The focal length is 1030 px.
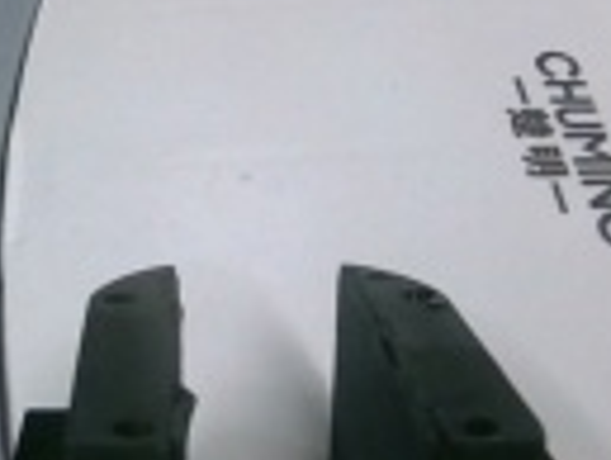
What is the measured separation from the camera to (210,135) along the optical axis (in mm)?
147

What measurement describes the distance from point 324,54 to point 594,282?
5.9 centimetres

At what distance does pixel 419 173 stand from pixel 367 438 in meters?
0.062

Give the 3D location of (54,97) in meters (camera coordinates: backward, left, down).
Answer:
(-0.153, 0.038, -0.020)

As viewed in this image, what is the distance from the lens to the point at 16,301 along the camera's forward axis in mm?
129

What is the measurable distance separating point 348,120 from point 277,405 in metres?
0.060

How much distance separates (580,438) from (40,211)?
0.076 metres

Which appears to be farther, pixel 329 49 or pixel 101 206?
pixel 329 49

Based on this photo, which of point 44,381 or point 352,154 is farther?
point 352,154

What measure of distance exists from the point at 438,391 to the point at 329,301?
3.6cm

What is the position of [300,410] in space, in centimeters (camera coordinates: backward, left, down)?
(-10.1, 0.1, 1.8)

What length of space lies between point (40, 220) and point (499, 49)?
0.240 ft

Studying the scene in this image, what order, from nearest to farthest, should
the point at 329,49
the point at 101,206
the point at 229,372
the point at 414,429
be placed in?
1. the point at 414,429
2. the point at 229,372
3. the point at 101,206
4. the point at 329,49

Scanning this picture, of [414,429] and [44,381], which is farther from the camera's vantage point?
[44,381]

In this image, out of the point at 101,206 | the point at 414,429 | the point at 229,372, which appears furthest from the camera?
the point at 101,206

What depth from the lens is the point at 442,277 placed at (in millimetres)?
116

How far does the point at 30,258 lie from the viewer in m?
0.133

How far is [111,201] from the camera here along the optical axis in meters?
0.140

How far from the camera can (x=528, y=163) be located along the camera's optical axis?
146 mm

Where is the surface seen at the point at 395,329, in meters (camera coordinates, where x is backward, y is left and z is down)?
(-0.088, -0.007, 0.008)

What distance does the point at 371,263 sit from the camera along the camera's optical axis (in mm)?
118

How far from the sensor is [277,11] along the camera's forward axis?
0.165 meters

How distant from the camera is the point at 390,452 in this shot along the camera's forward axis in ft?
0.268
